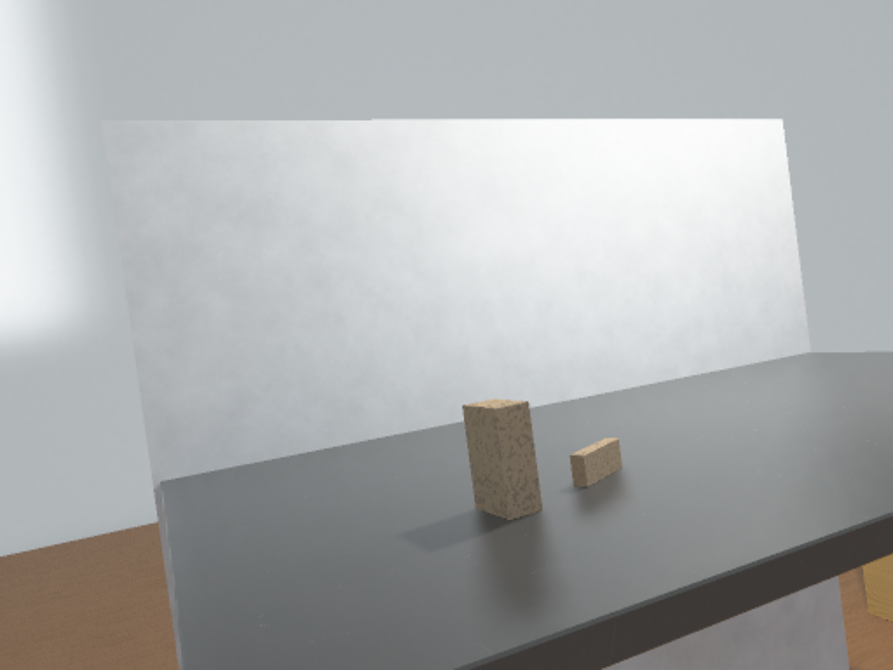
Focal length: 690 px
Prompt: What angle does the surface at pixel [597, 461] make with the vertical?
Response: 1°

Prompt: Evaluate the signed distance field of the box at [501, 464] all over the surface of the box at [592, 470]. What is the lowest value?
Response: 2.7 inches

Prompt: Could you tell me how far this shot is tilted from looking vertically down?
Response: 89°

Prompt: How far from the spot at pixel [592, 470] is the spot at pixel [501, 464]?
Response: 5.2 inches

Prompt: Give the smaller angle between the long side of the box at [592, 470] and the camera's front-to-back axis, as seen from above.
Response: 40°

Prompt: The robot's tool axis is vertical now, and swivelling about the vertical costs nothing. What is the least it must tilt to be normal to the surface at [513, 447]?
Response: 90°

